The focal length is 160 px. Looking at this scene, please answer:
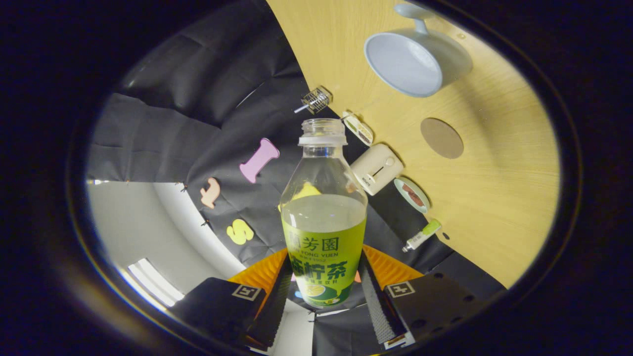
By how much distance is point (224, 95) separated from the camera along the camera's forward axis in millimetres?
697

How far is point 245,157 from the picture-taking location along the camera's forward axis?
867mm

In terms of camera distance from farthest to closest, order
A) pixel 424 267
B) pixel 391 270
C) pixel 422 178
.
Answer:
1. pixel 424 267
2. pixel 422 178
3. pixel 391 270

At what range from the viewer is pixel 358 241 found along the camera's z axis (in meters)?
0.095

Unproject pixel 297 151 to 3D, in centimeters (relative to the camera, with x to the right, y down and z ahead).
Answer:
(-12.2, -18.1, 81.7)

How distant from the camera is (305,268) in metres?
0.094

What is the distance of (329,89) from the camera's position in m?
0.479

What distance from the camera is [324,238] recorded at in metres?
0.084

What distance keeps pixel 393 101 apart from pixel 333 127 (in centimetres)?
25.5

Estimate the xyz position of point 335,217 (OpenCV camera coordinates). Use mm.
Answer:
(8, 23, 85)

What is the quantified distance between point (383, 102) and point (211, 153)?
3.529 ft

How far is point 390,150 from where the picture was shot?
1.567ft

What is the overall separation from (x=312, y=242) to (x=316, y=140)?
0.222ft

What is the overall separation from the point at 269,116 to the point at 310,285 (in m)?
0.926

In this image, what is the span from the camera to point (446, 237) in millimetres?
486

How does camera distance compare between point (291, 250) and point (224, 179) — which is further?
point (224, 179)

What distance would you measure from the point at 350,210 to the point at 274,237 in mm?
966

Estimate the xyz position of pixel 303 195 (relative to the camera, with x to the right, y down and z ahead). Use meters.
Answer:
(-0.010, 0.009, 0.089)

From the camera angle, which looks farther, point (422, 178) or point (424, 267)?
point (424, 267)

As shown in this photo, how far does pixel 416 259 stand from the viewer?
78.1cm

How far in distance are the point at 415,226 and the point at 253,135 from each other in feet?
3.678

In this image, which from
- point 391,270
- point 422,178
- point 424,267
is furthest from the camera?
point 424,267
